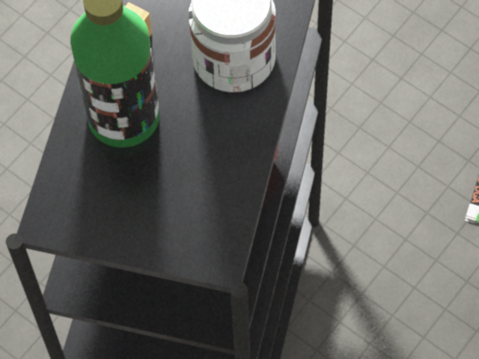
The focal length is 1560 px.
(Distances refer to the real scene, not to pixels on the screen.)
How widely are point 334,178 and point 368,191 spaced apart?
0.048 m

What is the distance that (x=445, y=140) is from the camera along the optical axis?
2057mm

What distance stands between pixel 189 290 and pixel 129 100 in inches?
9.80

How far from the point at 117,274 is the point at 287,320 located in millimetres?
508

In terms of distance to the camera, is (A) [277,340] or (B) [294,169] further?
(A) [277,340]

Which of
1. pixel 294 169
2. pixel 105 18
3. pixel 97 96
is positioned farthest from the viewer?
pixel 294 169

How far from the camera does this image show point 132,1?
4.659ft

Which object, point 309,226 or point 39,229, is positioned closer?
point 39,229

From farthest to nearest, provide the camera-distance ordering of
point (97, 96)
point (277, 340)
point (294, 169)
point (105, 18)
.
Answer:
point (277, 340) > point (294, 169) > point (97, 96) > point (105, 18)

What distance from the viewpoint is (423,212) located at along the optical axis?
2.013 meters

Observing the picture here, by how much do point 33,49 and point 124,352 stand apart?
0.659 meters

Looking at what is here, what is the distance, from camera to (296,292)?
1961mm

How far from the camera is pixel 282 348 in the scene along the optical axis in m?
1.928

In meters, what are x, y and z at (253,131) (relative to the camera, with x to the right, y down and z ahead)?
(0.012, -0.042, 1.360)

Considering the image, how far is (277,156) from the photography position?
59.90 inches

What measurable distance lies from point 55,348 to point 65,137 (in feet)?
0.903

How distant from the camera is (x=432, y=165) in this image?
204.2 cm

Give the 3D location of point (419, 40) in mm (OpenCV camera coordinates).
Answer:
(245, -190, 2125)

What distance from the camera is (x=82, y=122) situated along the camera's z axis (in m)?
1.367

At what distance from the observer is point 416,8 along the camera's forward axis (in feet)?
7.044

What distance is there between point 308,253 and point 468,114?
0.961 ft

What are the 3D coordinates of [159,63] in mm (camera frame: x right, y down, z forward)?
(-71, -103, 1391)

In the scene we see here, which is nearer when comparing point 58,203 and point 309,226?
point 58,203
